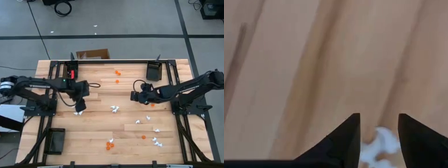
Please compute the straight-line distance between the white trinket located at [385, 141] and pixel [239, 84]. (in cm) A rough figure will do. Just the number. 15
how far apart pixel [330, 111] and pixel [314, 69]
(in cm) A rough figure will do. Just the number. 4
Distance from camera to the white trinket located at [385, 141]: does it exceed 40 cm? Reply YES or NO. NO
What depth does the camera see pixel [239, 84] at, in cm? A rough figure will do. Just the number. 18
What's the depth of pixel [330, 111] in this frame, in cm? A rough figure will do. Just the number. 19
